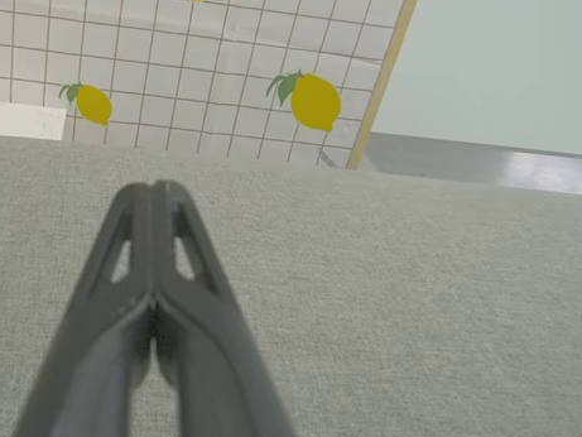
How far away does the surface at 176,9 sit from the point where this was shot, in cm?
around 80.6 cm

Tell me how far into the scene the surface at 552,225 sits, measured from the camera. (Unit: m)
around 0.452 m

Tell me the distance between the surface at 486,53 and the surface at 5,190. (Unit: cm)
around 99.7 cm

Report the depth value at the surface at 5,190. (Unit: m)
around 0.322 m

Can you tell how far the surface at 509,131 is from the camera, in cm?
around 125.9 cm

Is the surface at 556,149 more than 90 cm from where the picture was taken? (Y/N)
Y

